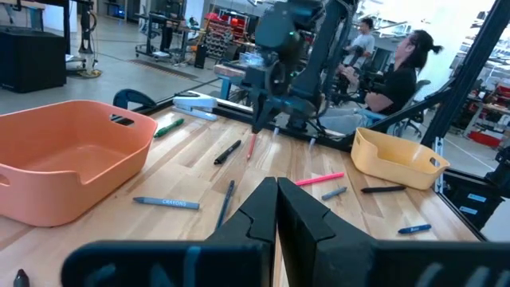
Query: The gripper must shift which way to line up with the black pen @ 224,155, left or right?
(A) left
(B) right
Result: (A)
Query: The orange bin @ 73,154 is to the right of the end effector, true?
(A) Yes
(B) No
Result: (B)
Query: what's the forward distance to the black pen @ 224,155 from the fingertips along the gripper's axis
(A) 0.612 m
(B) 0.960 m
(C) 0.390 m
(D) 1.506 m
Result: (C)
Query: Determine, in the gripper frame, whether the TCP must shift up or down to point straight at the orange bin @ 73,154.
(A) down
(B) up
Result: (A)
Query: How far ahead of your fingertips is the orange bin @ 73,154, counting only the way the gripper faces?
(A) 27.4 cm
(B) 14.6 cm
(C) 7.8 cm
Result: (A)
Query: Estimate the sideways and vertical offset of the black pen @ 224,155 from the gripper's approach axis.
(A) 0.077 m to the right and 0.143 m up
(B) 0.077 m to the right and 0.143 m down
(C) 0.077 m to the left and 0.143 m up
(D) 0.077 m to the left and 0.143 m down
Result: (D)
